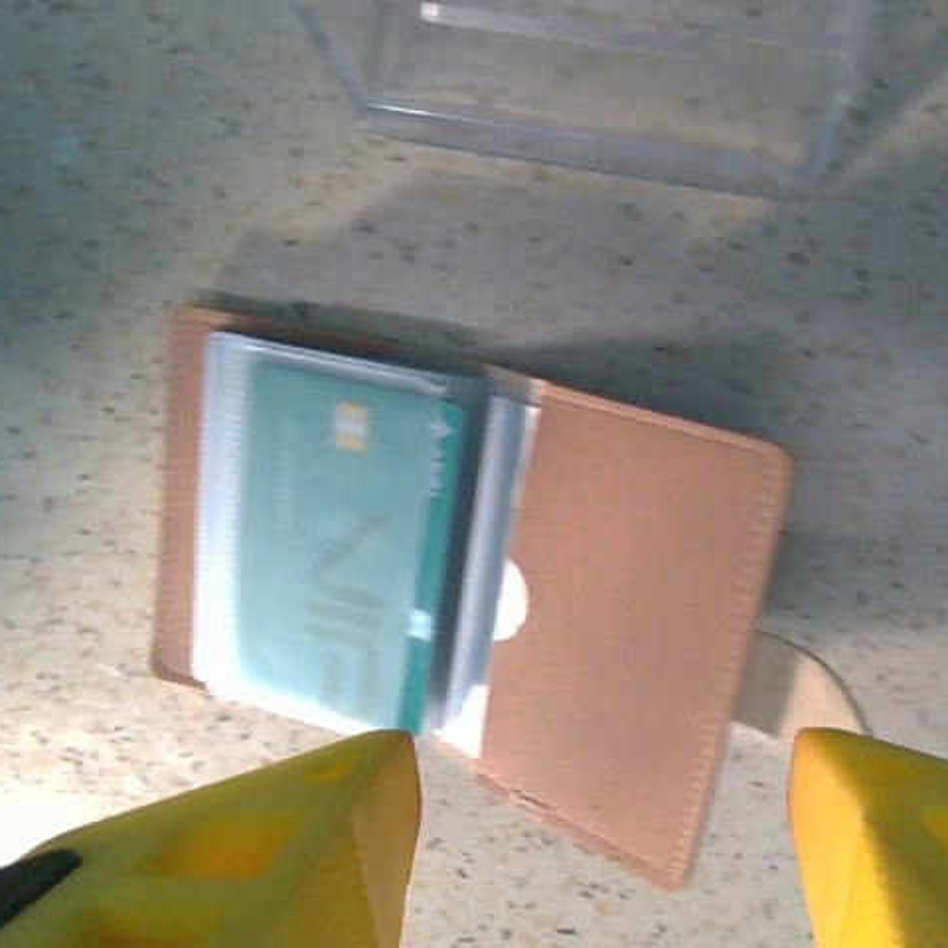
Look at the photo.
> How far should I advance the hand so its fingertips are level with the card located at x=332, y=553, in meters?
0.09 meters.
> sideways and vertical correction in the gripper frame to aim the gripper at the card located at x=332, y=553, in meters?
Left by 0.06 meters; down by 0.03 meters.
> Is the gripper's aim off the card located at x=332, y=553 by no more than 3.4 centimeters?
Nope.
